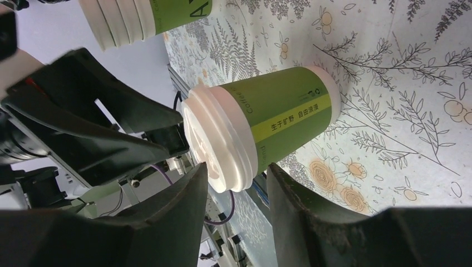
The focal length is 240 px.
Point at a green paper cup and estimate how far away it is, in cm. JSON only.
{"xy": [254, 117], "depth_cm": 15.8}
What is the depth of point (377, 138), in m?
0.19
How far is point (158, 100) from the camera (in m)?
0.85
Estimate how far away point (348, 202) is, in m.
0.25
